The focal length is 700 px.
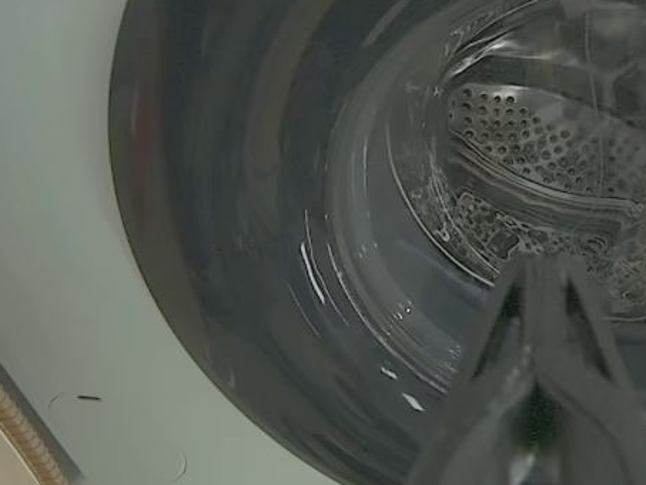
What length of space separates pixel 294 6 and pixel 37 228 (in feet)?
0.82

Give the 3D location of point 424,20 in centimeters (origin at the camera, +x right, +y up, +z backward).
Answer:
(4.8, 10.7, -33.9)

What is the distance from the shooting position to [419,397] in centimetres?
45.0

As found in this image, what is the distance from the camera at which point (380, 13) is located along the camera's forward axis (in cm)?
33.9

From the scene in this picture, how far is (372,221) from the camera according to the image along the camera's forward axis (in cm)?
41.3

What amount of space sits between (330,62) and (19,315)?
33.0 centimetres

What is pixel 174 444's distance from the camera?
634 millimetres

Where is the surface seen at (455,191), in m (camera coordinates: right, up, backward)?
(0.078, 0.030, -0.413)

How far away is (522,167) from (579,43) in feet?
0.28

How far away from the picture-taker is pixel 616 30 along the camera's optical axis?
1.090 feet

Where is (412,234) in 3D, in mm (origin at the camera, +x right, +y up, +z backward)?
(54, 4, -422)

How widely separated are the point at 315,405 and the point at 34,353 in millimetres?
235

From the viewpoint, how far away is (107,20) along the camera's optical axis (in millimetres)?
394

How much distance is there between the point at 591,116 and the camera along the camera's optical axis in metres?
0.37

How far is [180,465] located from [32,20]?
15.57 inches

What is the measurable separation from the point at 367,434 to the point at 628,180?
0.24 m

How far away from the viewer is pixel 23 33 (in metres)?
0.41

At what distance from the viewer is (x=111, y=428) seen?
639 millimetres
